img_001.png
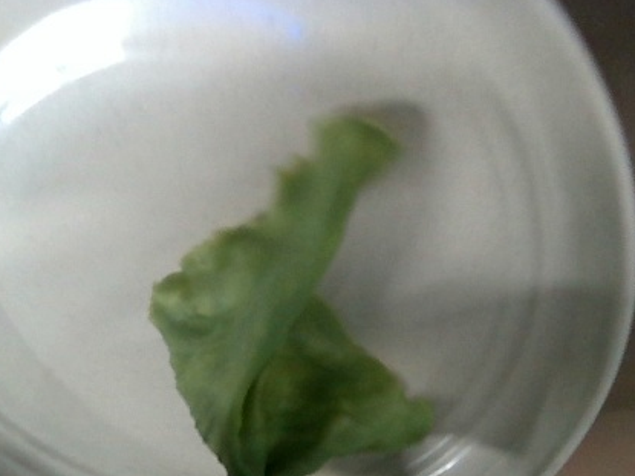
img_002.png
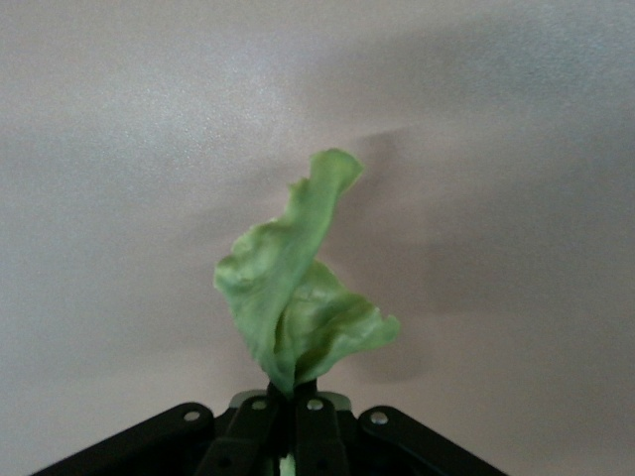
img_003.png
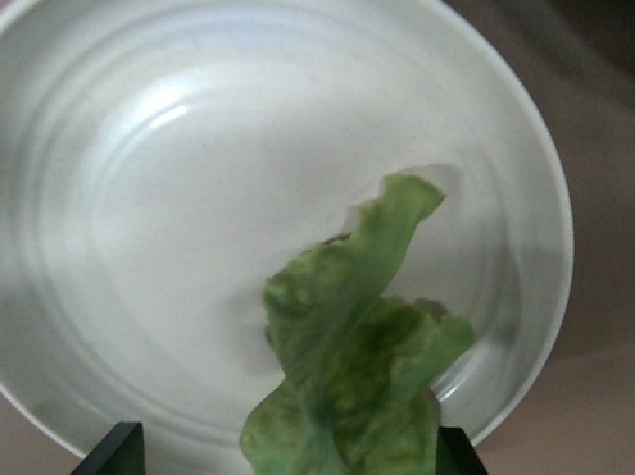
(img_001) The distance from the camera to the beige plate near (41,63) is 13 cm.
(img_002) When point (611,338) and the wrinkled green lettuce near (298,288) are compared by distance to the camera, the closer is the wrinkled green lettuce near (298,288).
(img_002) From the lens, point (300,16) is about 16 cm away.
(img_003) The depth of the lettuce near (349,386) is 16 cm.
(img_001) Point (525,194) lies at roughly 13 cm from the camera.
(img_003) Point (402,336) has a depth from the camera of 16 cm.
